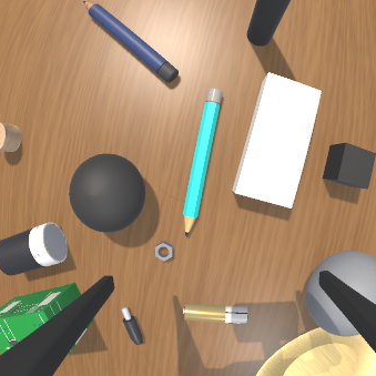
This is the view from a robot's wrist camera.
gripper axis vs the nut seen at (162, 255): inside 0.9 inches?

No

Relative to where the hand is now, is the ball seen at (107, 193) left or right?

Left

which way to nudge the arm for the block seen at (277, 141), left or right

Right

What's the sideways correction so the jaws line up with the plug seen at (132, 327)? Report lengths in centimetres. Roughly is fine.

7 centimetres left

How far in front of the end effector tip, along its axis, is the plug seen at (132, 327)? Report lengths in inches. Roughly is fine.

3 inches

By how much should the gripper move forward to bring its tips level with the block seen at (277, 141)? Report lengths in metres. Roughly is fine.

0.07 metres

